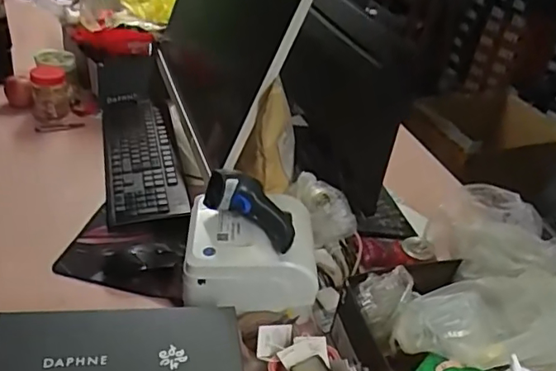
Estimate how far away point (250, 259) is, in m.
0.773
